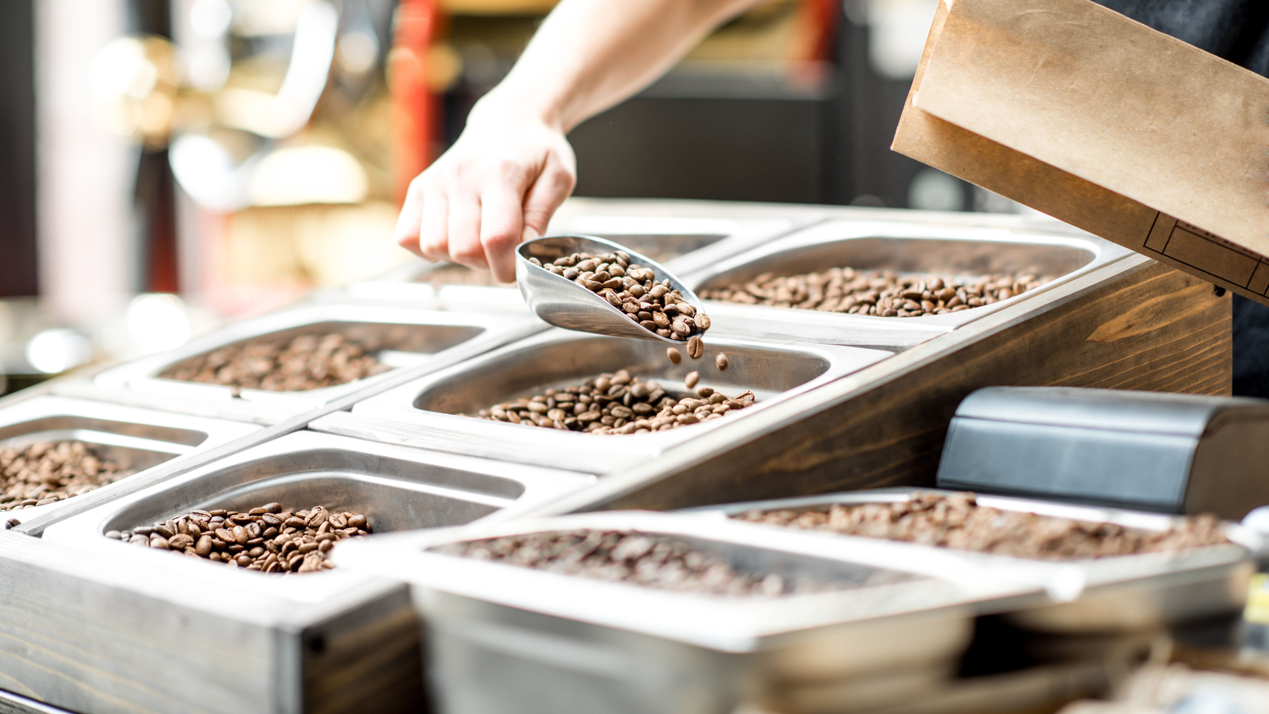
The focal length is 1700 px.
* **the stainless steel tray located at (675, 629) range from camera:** 0.716 m
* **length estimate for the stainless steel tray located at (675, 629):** 0.298 m
